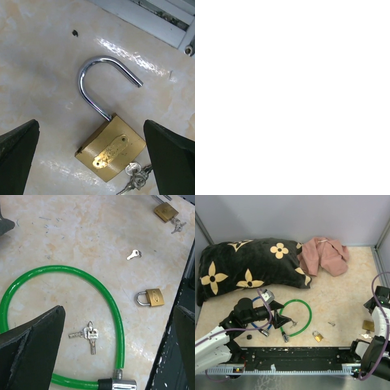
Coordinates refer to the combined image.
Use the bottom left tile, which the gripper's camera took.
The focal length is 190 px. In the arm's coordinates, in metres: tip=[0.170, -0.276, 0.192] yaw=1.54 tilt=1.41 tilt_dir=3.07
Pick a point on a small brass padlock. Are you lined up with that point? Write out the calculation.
Small brass padlock: at (151, 297)
Where the gripper would land if lowered vertically: (90, 354)
Gap right in the image ≈ 0.112 m
Gap up in the image ≈ 0.112 m
Image right, in the arm's axes = (cos(yaw), sin(yaw)) = (cos(1.54), sin(1.54)) = (0.031, 1.000)
Image up, in the arm's axes = (-sin(yaw), cos(yaw)) = (-1.000, 0.031)
Move = gap right × image right + gap up × image up = 0.112 × (0.031, 1.000) + 0.112 × (-1.000, 0.031) = (-0.109, 0.115) m
Goal = tip + move = (0.170, -0.276) + (-0.109, 0.115) = (0.061, -0.161) m
Length of the move = √((-0.109)² + 0.115²) = 0.158 m
Lined up (within 0.02 m)? 0.158 ≥ 0.02, so no
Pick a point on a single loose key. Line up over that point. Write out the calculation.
Single loose key: at (133, 254)
Where the gripper would land if lowered vertically: (90, 354)
Gap right in the image ≈ 0.081 m
Gap up in the image ≈ 0.222 m
Image right, in the arm's axes = (cos(yaw), sin(yaw)) = (cos(1.54), sin(1.54)) = (0.031, 1.000)
Image up, in the arm's axes = (-sin(yaw), cos(yaw)) = (-1.000, 0.031)
Move = gap right × image right + gap up × image up = 0.081 × (0.031, 1.000) + 0.222 × (-1.000, 0.031) = (-0.219, 0.088) m
Goal = tip + move = (0.170, -0.276) + (-0.219, 0.088) = (-0.049, -0.188) m
Length of the move = √((-0.219)² + 0.088²) = 0.236 m
Lined up before the move (within 0.02 m)? 0.236 ≥ 0.02, so no
